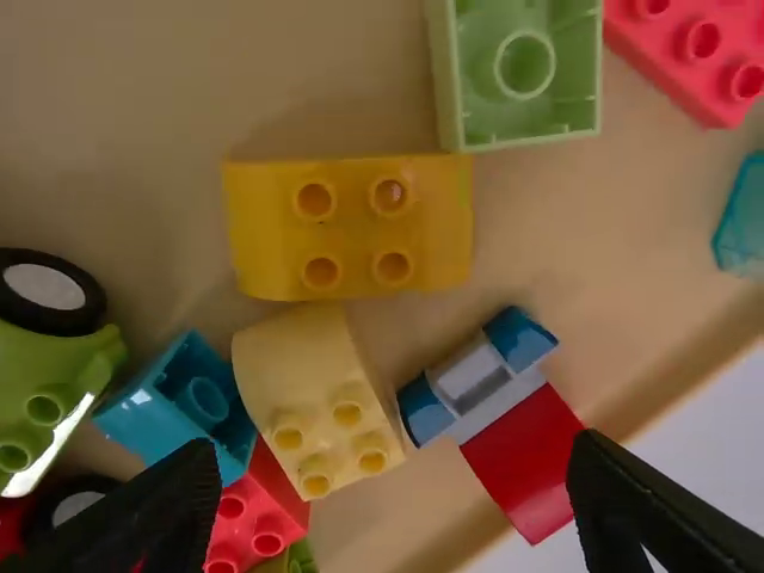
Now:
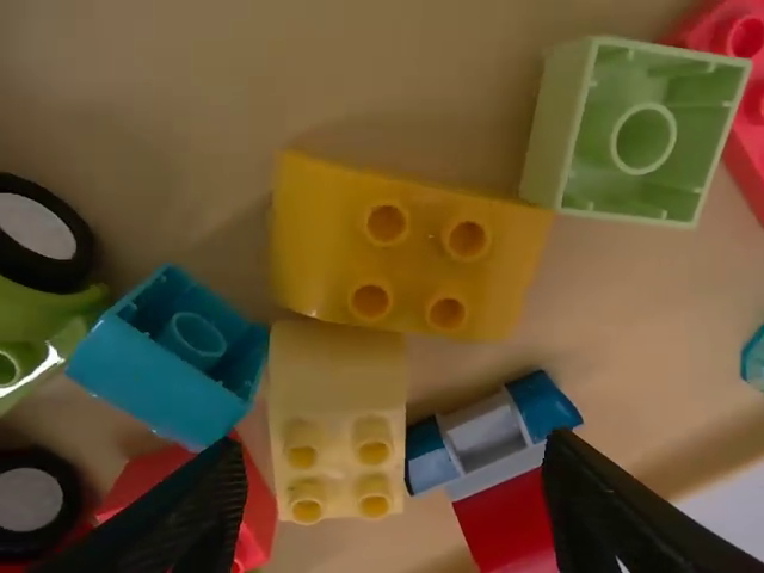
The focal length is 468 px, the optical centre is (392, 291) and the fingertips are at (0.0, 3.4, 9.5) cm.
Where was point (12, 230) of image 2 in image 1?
[30, 295]
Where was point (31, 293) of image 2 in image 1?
[57, 340]
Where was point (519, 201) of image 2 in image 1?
[437, 151]
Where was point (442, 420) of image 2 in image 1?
[430, 374]
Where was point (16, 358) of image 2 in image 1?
[57, 399]
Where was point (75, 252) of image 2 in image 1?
[85, 300]
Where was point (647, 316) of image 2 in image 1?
[603, 230]
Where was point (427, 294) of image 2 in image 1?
[370, 254]
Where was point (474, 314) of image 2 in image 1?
[418, 262]
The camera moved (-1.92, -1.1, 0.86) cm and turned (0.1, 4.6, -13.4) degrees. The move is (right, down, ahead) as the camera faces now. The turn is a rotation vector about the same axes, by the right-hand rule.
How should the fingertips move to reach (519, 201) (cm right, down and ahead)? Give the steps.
Match in image 1: (437, 151)
Lens distortion: small
Without the rotation = (437, 151) rotated by (-0.1, -4.6, 13.4) degrees = (430, 163)
Disparity in x = 430 - 519 = -89 px
Pixels from centre = 430 - 392 = 38 px
Depth = (focal length * move right - pixels from centre * move ahead) / disparity = (468 * (-1.92) - 38 * 0.86) / (-89) = (-898.56 - 32.68) / (-89) = -931.24 / (-89) = 10.5 cm
Right of the camera = (x - centre x) * depth / focal length = (519 - 392) * 10.5 / 468 = 2.8 cm
Down from the camera = (y - centre y) * depth / focal length = (201 - 291) * 10.5 / 468 = -2.0 cm
From the fingertips = (right, down, depth) - fingertips = (2.8, -2.0, 10.5) - (0.0, 3.4, 9.5) = (2.8, -5.4, 1.0) cm
Would closing now pinch that exact spot? no
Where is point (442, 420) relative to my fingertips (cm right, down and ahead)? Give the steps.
Match in image 1: (430, 374)
Lens distortion: small
Without the rotation = (430, 374) rotated by (-0.1, -4.6, 13.4) degrees = (372, 377)
Disparity in x = 372 - 442 = -70 px
Pixels from centre = 372 - 392 = -20 px
Depth = (focal length * move right - pixels from centre * move ahead) / disparity = (468 * (-1.92) - (-20) * 0.86) / (-70) = (-898.56 - (-17.2)) / (-70) = -881.36 / (-70) = 12.6 cm
Right of the camera = (x - centre x) * depth / focal length = (442 - 392) * 12.6 / 468 = 1.3 cm
Down from the camera = (y - centre y) * depth / focal length = (420 - 291) * 12.6 / 468 = 3.5 cm
From the fingertips = (right, down, depth) - fingertips = (1.3, 3.5, 12.6) - (0.0, 3.4, 9.5) = (1.3, 0.1, 3.1) cm
Would closing now pinch that exact spot? no
